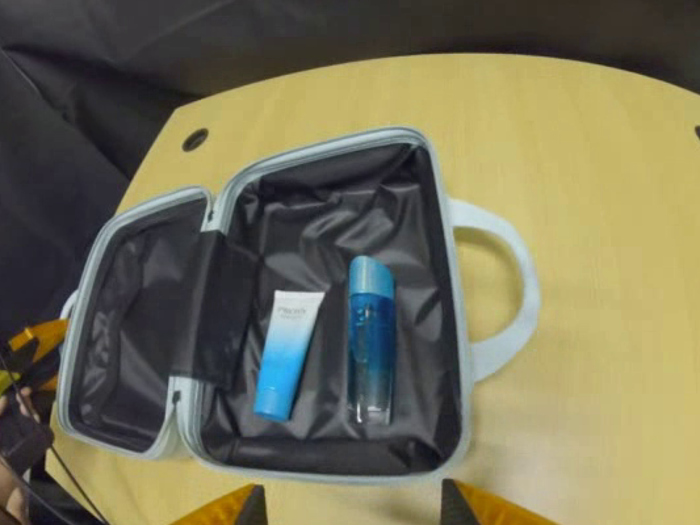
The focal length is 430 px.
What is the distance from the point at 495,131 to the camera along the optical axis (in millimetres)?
451

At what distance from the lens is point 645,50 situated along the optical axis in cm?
45.5

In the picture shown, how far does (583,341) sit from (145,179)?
71.9cm

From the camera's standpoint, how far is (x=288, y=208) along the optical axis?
0.468m

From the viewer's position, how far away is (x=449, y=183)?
1.425 feet

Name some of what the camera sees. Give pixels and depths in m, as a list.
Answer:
- tube [288, 355]: 0.364 m

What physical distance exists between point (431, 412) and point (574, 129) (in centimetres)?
40.8

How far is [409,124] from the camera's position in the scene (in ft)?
1.622

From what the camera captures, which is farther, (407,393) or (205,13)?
(205,13)

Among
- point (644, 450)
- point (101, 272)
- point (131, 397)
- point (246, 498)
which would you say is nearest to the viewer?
point (246, 498)

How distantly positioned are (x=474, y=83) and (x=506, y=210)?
24.9 cm

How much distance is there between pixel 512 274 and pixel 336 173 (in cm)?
21.5

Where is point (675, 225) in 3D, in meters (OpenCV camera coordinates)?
(0.338, -0.057, 0.335)

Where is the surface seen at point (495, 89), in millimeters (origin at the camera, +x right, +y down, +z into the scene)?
(193, -269, 493)

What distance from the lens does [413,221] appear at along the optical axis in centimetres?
39.8

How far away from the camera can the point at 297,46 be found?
0.617 meters

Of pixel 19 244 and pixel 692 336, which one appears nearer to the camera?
pixel 692 336

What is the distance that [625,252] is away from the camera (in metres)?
0.339
